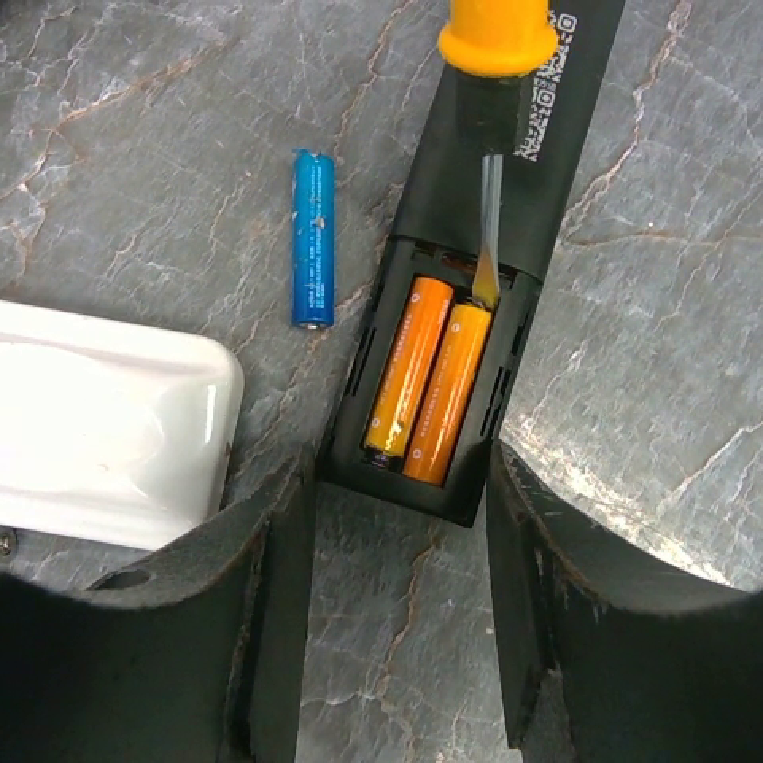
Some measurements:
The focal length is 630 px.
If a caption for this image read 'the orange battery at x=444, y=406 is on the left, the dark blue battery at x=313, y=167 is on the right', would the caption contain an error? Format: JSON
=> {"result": "yes"}
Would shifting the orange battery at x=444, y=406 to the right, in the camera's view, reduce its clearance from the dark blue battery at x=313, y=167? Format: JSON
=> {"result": "no"}
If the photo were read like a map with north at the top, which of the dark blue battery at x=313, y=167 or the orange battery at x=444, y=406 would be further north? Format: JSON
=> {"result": "the dark blue battery"}
